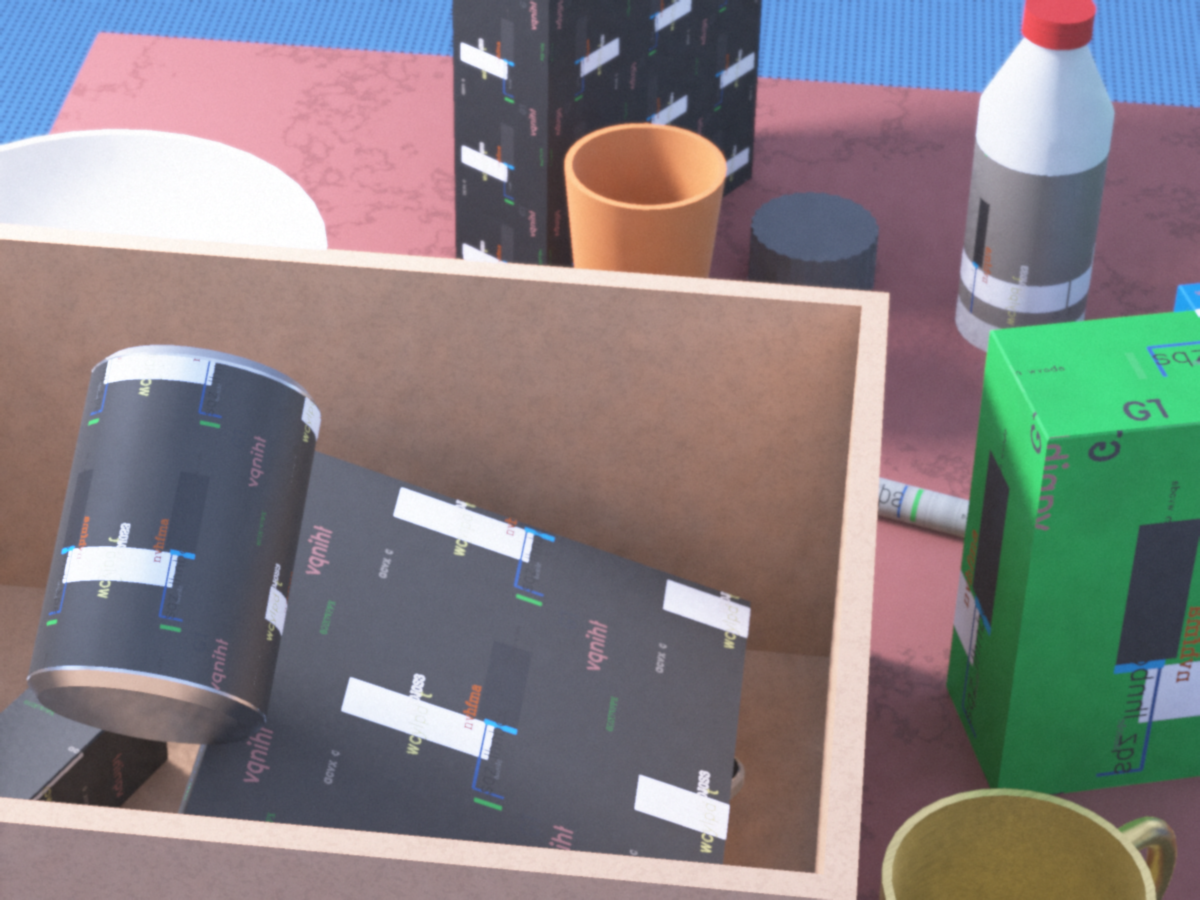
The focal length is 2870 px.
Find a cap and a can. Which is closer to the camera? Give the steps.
Cap: at (813, 243), depth ≈ 130.9 cm
Can: at (176, 546), depth ≈ 86.5 cm
Comparison: 86.5 < 130.9
Closer: can
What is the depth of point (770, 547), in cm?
109.4
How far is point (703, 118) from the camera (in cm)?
134.8
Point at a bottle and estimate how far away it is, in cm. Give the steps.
Position in the image: (1036, 179)
Opposite edges: (973, 167), (1103, 184)
Apparent size = sqrt((1103 - 973)^2 + (184 - 167)^2) = 131 px
Actual size ≈ 5.6 cm
Depth = focal length * actual size / apparent size = 2870 * 5.6 / 131 = 122.7 cm
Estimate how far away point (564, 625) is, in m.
1.01
